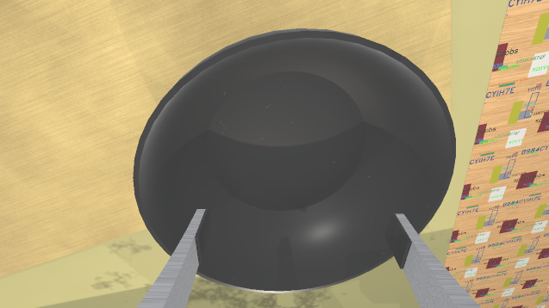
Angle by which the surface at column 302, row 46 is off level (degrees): 56
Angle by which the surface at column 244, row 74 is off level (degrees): 39
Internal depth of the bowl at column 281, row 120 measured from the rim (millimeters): 49
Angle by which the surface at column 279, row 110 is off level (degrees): 0
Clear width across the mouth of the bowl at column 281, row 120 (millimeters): 153
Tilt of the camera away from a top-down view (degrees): 31
